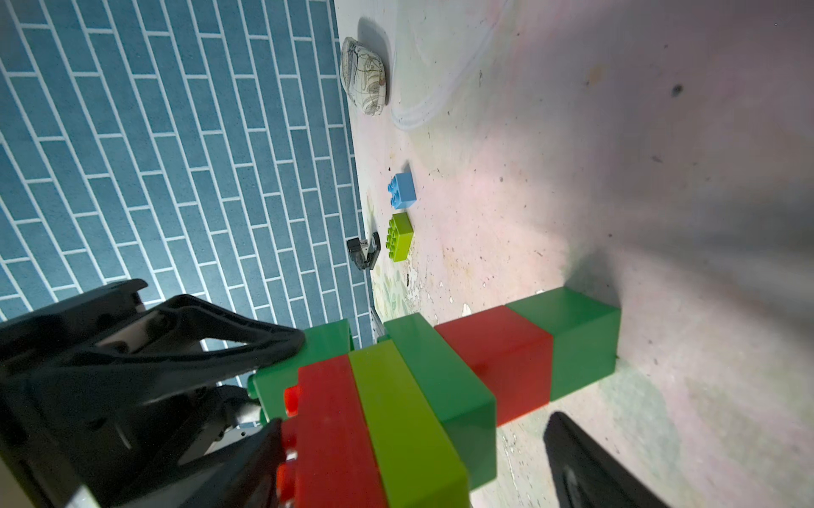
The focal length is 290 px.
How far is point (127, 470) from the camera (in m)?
0.111
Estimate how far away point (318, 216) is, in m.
0.716
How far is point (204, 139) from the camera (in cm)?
59.2
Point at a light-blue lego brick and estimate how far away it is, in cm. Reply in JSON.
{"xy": [400, 186], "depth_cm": 33.4}
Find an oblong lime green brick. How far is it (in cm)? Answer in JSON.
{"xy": [422, 470], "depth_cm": 6.8}
